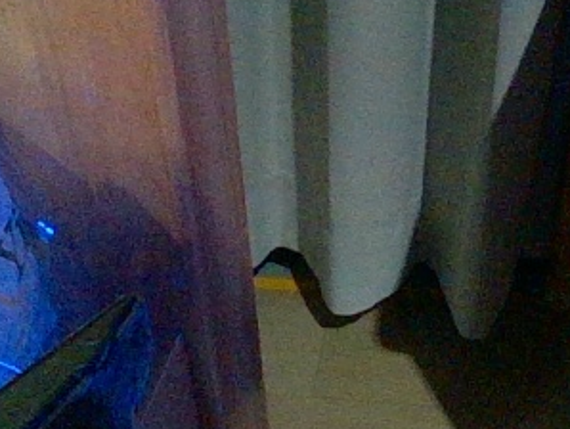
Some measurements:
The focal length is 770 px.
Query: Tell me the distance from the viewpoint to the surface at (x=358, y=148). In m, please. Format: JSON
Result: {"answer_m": 0.717}
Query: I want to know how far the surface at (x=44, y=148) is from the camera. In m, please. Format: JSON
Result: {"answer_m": 0.264}
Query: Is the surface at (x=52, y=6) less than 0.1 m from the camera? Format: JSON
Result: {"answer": false}
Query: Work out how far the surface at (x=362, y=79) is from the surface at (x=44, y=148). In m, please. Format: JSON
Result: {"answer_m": 0.447}
